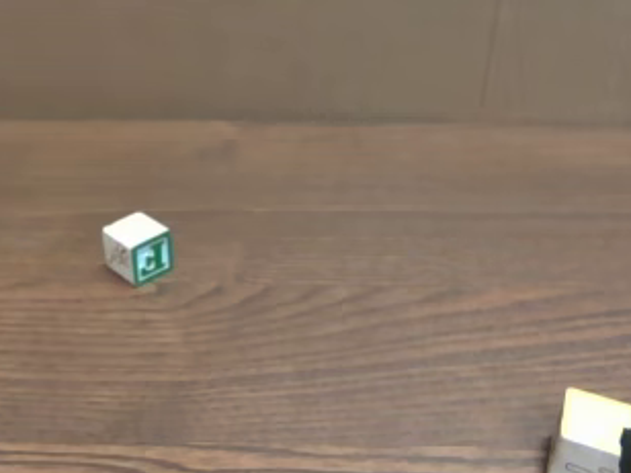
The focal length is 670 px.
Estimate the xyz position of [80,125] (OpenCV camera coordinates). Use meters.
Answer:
(-0.217, -0.102, 0.602)

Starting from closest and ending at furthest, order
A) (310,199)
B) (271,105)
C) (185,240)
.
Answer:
1. (185,240)
2. (310,199)
3. (271,105)

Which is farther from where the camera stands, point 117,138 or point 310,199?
point 117,138

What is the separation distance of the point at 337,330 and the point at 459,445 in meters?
0.094

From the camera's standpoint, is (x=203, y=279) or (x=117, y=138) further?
(x=117, y=138)

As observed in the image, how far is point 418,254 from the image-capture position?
437 mm

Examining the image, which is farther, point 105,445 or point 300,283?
point 300,283

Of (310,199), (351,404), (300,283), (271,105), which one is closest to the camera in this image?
(351,404)

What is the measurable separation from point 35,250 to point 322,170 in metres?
0.227

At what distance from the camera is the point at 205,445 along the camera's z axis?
30.3 centimetres

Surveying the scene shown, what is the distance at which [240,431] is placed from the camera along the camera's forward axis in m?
0.311

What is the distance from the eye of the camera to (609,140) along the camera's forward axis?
597 mm

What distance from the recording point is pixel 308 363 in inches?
13.81

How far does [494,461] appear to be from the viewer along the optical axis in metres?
0.302

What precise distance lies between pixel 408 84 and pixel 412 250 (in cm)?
22.4

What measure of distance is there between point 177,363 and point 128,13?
36.2cm

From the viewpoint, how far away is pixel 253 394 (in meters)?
0.331

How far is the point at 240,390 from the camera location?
33.2cm

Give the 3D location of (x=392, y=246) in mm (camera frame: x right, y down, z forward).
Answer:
(50, 7, 446)

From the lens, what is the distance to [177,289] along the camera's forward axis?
40.0 cm

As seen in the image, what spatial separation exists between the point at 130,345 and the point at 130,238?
2.61 inches

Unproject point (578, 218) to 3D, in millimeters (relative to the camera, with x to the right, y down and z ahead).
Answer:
(186, -13, 483)

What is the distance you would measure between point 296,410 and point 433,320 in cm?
10.3
